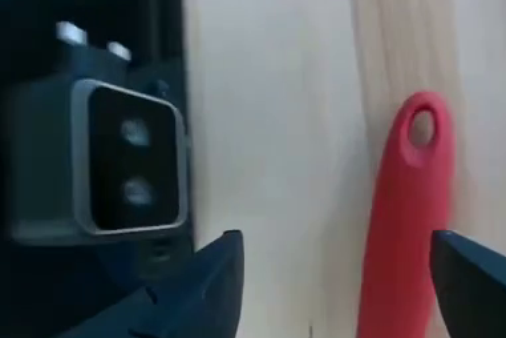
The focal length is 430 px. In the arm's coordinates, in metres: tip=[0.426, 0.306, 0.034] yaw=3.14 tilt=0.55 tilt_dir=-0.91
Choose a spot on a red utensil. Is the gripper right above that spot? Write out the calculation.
Red utensil: at (409, 213)
Spot straight below the gripper: (372, 243)
Error right in the picture: about 0.012 m
Error up in the picture: about 0.010 m
Picture right, in the arm's axes = (cos(yaw), sin(yaw)) = (cos(3.14), sin(3.14)) = (-1.000, 0.002)
Picture up, in the arm's axes = (-sin(yaw), cos(yaw)) = (-0.002, -1.000)
Move = error right * picture right + error up * picture up = 0.012 * (-1.000, 0.002) + 0.010 * (-0.002, -1.000) = (-0.012, -0.010) m
New position = tip + move = (0.426, 0.306) + (-0.012, -0.010) = (0.414, 0.296) m
Distance to move = sqrt((-0.012)^2 + (-0.010)^2) = 0.016 m
Lined up (within 0.02 m)? 0.016 < 0.02, so yes
